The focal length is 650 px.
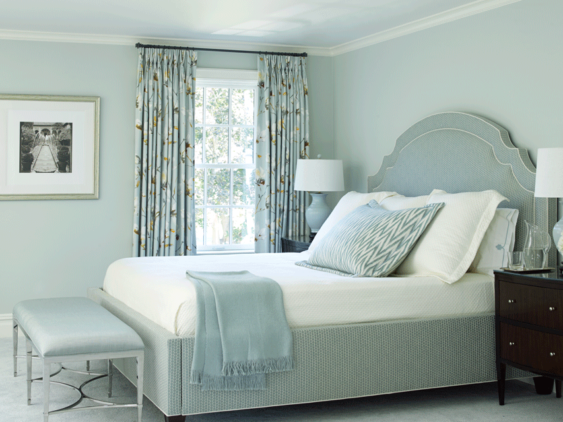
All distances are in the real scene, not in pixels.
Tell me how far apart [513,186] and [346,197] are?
128 cm

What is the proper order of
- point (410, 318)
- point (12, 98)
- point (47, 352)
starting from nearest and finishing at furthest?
point (47, 352) → point (410, 318) → point (12, 98)

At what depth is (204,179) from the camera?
557 cm

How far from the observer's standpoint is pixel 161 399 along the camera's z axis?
9.52ft

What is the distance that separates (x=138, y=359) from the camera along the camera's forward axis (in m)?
2.88

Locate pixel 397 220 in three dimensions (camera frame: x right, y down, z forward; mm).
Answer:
(645, 53, 3641)

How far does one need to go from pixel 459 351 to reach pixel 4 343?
3261 mm

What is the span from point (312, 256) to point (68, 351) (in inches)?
63.9

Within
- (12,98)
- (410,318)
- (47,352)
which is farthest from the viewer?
(12,98)

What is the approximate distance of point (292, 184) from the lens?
5659 mm

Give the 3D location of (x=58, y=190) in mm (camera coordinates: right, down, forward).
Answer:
(-1759, -159, 5109)

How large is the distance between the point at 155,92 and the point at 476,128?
8.33ft

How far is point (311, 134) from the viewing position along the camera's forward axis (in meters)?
5.78

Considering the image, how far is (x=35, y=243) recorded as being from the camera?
16.7 ft

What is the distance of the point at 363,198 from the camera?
4.54 m

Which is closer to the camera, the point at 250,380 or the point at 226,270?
the point at 250,380

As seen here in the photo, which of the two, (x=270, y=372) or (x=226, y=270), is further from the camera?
(x=226, y=270)

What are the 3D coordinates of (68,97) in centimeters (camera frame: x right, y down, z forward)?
(-167, -89, 508)

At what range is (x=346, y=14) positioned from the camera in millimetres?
4502

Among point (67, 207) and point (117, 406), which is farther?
point (67, 207)

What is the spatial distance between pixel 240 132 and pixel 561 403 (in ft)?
10.9

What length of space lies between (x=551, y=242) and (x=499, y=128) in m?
0.78

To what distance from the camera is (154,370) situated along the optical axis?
9.77ft
